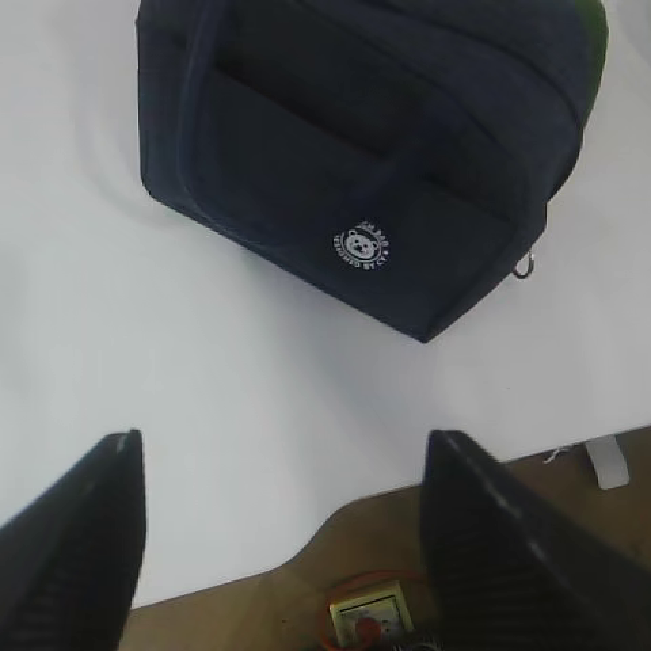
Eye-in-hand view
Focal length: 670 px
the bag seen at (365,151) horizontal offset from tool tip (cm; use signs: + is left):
-4.3
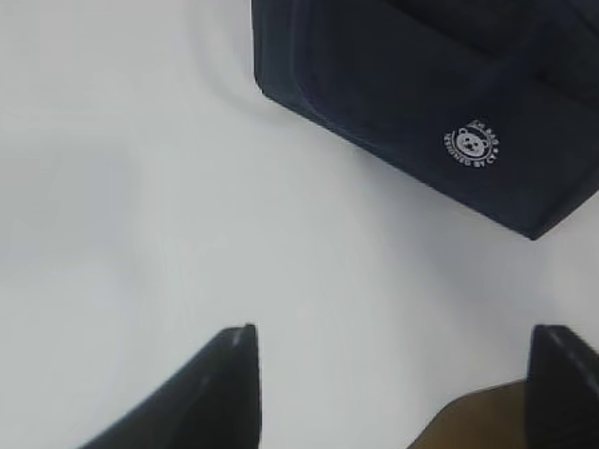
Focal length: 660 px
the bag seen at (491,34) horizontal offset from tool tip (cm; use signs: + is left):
-5.0
